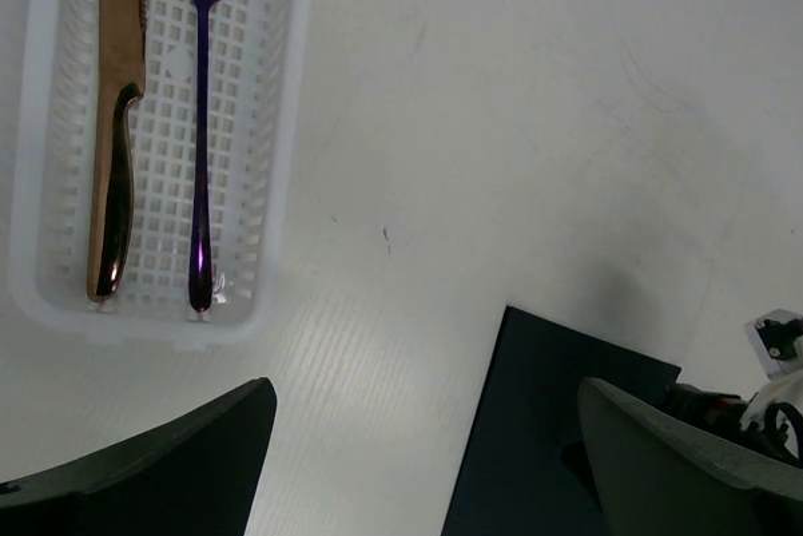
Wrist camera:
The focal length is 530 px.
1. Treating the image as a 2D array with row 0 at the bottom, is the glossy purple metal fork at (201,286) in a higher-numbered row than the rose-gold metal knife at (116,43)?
No.
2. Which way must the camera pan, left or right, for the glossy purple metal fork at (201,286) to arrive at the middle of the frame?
Left.
